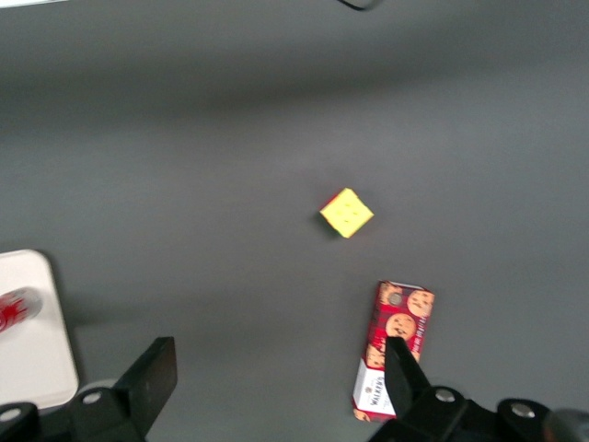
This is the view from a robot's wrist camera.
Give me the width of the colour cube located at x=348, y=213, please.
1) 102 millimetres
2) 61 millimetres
2
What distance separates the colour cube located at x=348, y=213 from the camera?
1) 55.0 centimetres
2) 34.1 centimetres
1
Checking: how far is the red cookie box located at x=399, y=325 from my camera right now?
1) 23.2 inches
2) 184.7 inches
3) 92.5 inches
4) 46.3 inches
1
